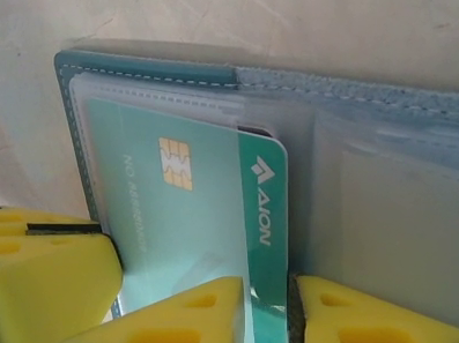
Before grasping, in my camera's picture, do I need to go up or down to point straight at the teal credit card? Reply in plain English. -> For the fingers to point right at the teal credit card, the wrist-cam view says move up.
so is the teal credit card left of the tool tip or what
Write 1 for yes and 0 for no. -> 1
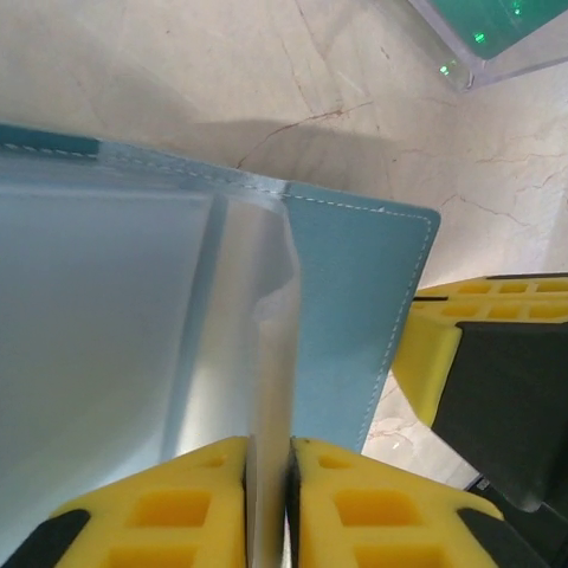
Before grasping, in my camera's picture, do I need to go up or down to point straight at the teal credit card? Reply in plain English. -> For the fingers to point right at the teal credit card, the wrist-cam view says move up.
so is the teal credit card left of the tool tip or what
Write 1 for yes and 0 for no. -> 0
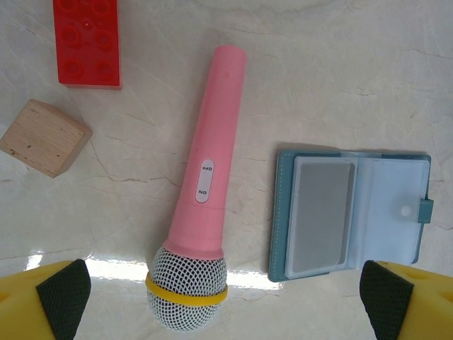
Before grasping, in my camera's picture, do I need to go up or down to point straight at the wooden block? Reply in plain English. -> For the fingers to point right at the wooden block, the wrist-cam view says move up.
so is the pink toy microphone left of the tool tip or what
Write 1 for yes and 0 for no. -> 1
